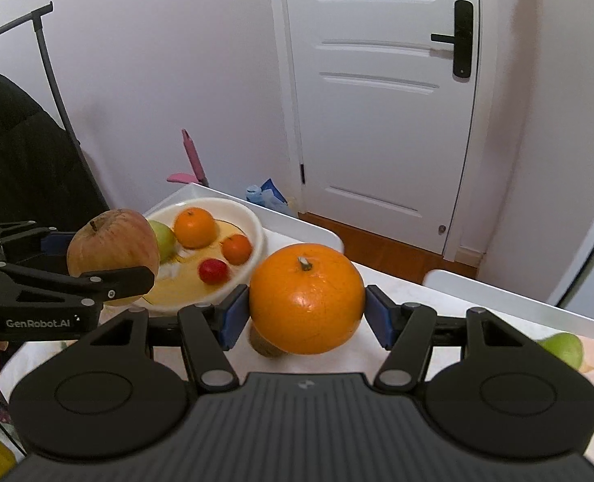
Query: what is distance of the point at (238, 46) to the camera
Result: 96.4 cm
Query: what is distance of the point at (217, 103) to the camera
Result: 100.6 cm
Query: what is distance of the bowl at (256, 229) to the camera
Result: 37.5 cm
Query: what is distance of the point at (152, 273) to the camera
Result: 17.8 cm
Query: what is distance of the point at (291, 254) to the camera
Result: 13.6 cm
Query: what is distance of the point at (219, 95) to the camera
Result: 99.7 cm
